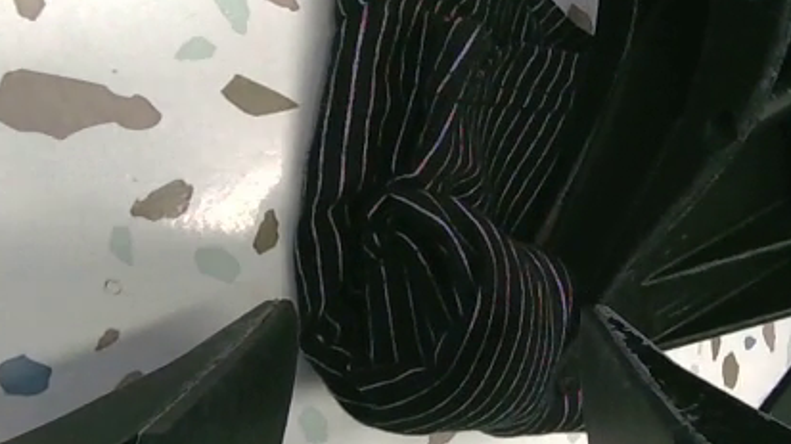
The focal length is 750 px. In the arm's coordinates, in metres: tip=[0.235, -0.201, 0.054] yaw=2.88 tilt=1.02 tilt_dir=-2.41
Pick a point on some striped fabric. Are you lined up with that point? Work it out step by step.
Striped fabric: pixel (437, 318)
Going straight down, the gripper lands at: (333, 293)
Offset right in the image ≈ 0.011 m
Offset up in the image ≈ -0.004 m
Image right, in the arm's axes = (cos(yaw), sin(yaw)) = (cos(2.88), sin(2.88)) = (-0.966, 0.259)
Image up, in the arm's axes = (-sin(yaw), cos(yaw)) = (-0.259, -0.966)
Move = offset right × image right + offset up × image up = 0.011 × (-0.966, 0.259) + (-0.004) × (-0.259, -0.966) = (-0.010, 0.007) m
New position = tip + move = (0.235, -0.201) + (-0.010, 0.007) = (0.225, -0.194) m
Length of the move = √((-0.010)² + 0.007²) = 0.012 m
Lined up (within 0.02 m)? 0.012 < 0.02, so yes
